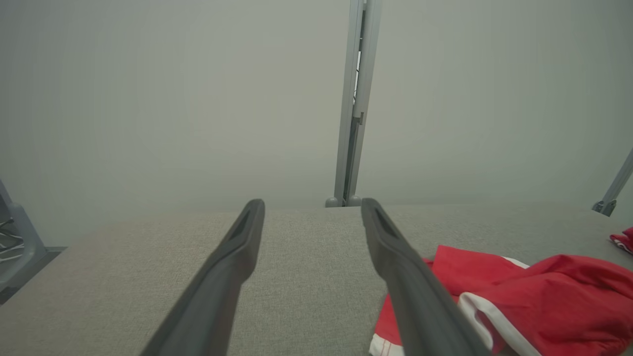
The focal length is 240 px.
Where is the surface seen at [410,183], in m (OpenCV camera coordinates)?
(0.315, -0.020, 0.800)

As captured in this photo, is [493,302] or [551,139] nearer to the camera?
[493,302]

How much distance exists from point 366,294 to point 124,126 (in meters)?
0.723

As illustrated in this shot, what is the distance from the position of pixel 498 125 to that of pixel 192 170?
0.928 m

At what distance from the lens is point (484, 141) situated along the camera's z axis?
0.745 metres

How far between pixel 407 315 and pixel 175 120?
2.380ft

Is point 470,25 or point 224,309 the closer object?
point 224,309

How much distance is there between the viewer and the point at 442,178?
79.8 cm

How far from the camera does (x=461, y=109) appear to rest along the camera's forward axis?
0.695 m

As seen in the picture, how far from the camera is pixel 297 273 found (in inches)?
12.13

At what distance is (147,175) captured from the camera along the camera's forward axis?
2.277ft

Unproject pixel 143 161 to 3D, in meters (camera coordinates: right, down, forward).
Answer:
(-0.486, -0.079, 0.675)

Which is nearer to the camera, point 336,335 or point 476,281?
point 336,335

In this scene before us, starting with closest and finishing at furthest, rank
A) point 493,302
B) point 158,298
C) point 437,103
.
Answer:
point 493,302 → point 158,298 → point 437,103

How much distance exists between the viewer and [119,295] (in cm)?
27.2

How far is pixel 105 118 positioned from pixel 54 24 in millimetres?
225

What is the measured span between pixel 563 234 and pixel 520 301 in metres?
0.329

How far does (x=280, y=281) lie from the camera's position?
0.297m

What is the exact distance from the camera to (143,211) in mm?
742

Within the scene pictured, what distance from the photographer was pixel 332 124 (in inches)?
26.84

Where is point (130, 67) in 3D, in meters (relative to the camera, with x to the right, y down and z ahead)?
(-0.446, -0.295, 0.567)

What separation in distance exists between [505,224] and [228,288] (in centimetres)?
52.7

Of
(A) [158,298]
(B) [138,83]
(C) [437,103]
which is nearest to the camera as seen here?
(A) [158,298]
